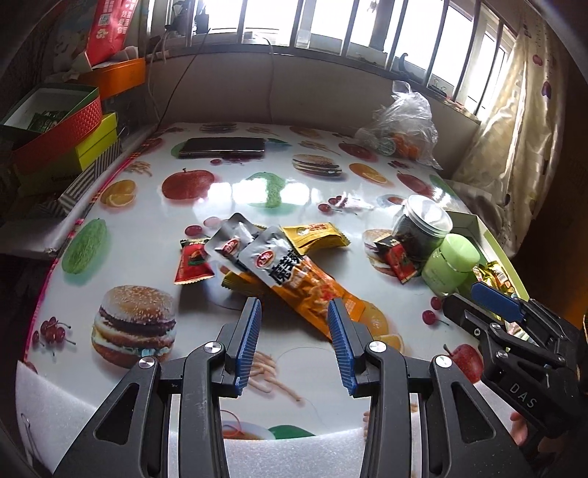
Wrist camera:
Scanning this image left to right, as in English, would you reach the green jar located at (452,261) before or after the centre? after
For someone facing the camera, would it be right to tell them the green jar located at (452,261) is on their right compared to the gold packet located at (307,238)? no
Suppose someone mistakenly exchanged the positions of the gold packet located at (307,238) and the phone located at (197,146). Would the phone located at (197,146) end up on the right or left of the gold packet located at (307,238) from this camera's view? right
